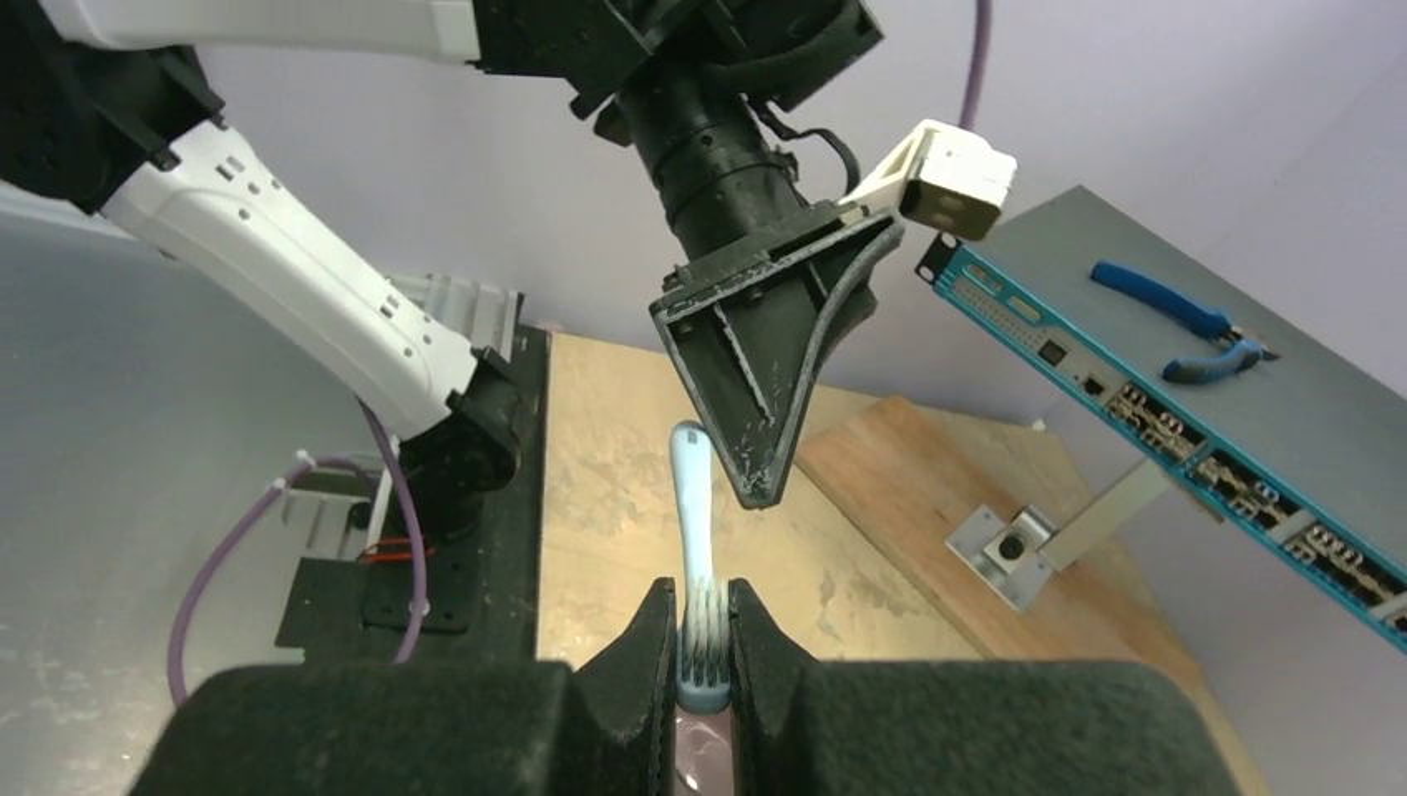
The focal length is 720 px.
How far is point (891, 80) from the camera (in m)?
0.658
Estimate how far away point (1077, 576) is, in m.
0.782
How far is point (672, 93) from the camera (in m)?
0.314
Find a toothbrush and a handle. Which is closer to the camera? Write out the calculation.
Toothbrush: pixel (691, 448), depth ≈ 16.2 cm
Handle: pixel (1208, 324), depth ≈ 54.6 cm
Compare the depths: 16.2 < 54.6
Closer: toothbrush
